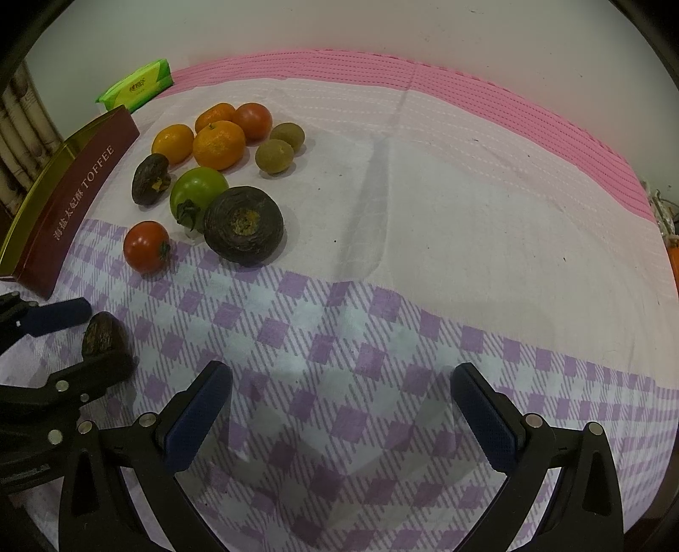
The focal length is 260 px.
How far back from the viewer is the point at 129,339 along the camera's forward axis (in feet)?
0.377

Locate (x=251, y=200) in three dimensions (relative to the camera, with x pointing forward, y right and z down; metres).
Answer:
(0.121, -0.045, -0.044)

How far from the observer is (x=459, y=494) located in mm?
87

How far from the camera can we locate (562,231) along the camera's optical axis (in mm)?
152

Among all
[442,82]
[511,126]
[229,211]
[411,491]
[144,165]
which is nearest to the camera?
[411,491]

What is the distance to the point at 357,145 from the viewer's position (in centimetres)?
17.4

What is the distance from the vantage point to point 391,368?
0.113m

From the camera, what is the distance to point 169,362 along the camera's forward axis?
0.111 metres

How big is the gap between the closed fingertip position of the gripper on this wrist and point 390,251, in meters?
0.061

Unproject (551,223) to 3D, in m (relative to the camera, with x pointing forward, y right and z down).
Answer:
(0.155, 0.168, -0.052)

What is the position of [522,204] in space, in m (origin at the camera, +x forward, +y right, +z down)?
(0.160, 0.140, -0.064)

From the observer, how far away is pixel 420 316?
0.407 feet

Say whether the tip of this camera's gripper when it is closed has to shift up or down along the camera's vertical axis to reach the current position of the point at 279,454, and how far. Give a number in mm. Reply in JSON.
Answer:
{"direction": "down", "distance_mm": 37}

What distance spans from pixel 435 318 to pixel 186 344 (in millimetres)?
127

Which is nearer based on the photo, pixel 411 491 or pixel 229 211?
pixel 411 491

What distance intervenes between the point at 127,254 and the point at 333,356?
0.427 feet

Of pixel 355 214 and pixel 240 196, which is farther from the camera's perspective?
pixel 355 214

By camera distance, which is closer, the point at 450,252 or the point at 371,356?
the point at 371,356

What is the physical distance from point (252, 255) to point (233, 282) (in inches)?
0.78

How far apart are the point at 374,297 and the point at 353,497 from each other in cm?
9.3

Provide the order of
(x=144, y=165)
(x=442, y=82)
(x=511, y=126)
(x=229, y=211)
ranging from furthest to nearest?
(x=442, y=82), (x=511, y=126), (x=144, y=165), (x=229, y=211)

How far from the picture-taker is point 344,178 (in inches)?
6.29

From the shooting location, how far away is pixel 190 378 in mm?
109

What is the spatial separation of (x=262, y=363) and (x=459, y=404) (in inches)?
3.55

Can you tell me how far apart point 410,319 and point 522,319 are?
71 mm

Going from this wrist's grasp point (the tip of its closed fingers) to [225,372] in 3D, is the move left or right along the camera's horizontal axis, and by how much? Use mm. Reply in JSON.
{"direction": "left", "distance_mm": 51}

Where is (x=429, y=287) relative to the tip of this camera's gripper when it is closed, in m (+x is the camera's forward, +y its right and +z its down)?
(0.001, 0.045, -0.037)
